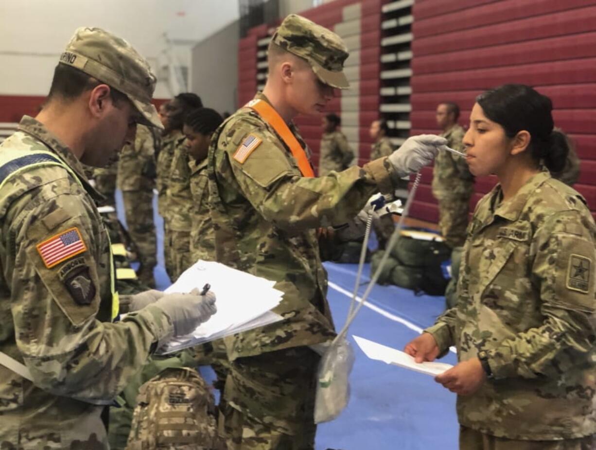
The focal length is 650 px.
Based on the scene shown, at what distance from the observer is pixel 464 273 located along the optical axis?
6.61 ft

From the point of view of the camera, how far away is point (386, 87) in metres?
10.6

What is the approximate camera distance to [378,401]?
13.0ft

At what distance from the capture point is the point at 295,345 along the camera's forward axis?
203 cm

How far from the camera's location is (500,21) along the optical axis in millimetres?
7805

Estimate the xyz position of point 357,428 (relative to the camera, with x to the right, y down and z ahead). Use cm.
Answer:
(33, 113, 361)

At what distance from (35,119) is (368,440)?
105 inches

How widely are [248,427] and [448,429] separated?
5.93 ft

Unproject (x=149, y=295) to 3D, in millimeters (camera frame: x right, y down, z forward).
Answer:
(-419, 198, 1838)

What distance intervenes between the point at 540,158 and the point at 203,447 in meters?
1.25

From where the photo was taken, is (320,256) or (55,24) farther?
(55,24)

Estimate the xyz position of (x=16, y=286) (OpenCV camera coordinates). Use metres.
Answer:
(-0.53, 0.12, 1.23)

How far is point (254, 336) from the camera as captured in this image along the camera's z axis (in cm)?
206

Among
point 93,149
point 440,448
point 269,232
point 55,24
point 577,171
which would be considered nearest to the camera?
point 93,149

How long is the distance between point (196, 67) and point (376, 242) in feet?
35.3

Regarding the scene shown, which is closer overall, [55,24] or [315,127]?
[315,127]

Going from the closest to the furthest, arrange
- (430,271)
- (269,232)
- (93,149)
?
(93,149), (269,232), (430,271)

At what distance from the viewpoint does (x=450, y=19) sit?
879cm

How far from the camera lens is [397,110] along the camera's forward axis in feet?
33.4

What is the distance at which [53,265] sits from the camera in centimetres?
121

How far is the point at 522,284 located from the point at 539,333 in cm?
15

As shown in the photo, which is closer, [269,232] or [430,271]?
[269,232]

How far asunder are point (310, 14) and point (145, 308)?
12.5 m
